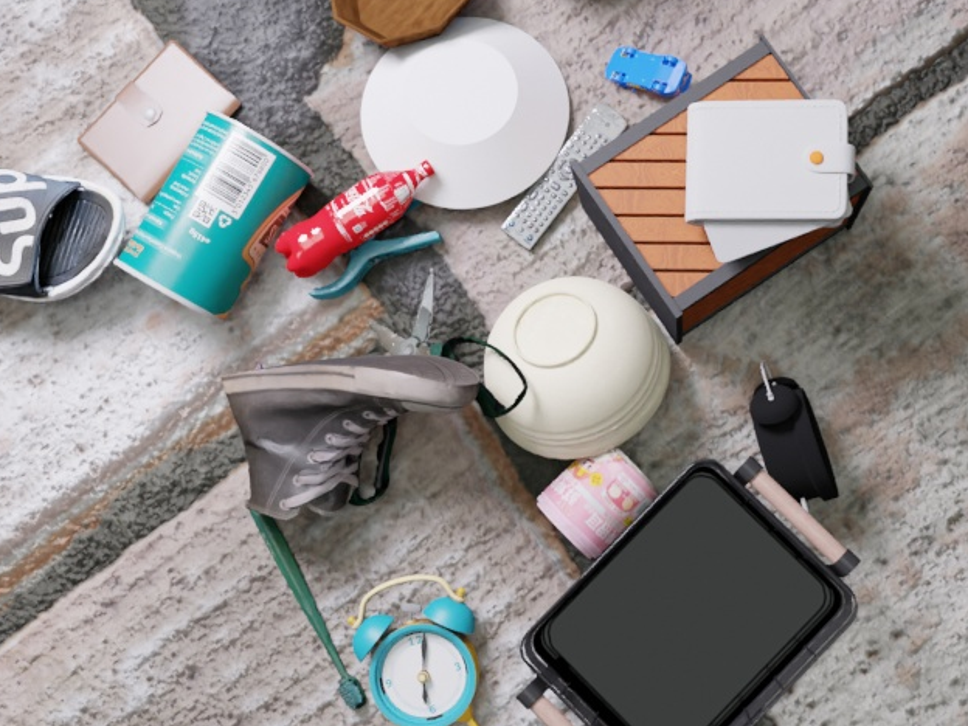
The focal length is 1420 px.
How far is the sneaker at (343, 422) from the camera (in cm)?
109.3
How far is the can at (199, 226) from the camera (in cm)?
115.4
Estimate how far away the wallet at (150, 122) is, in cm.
121.5
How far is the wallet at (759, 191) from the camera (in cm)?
101.0
